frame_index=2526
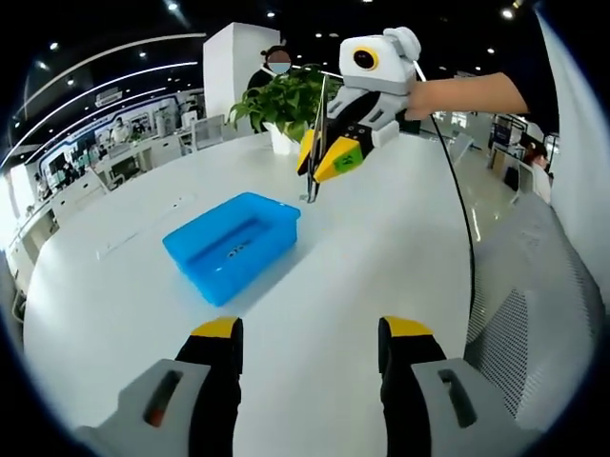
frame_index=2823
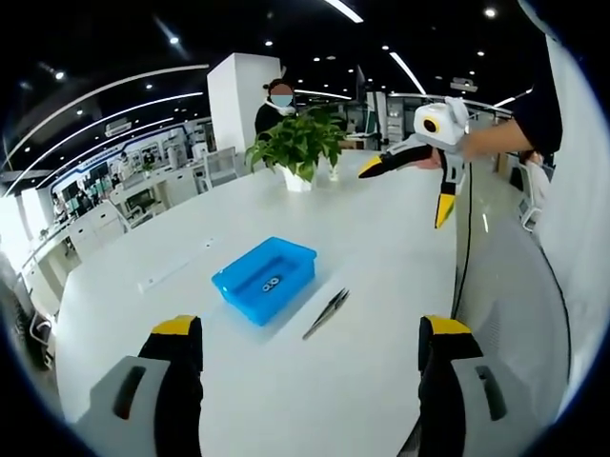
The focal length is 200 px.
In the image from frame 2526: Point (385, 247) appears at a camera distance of 28.6 centimetres.
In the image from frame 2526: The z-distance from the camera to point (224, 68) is 217.1 centimetres.
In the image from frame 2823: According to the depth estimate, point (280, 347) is 25.4 centimetres from the camera.
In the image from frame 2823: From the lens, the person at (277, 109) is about 139.2 centimetres away.
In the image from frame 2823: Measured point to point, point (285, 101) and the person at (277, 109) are 11.7 centimetres apart.
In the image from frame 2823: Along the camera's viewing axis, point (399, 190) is 74.3 centimetres out.
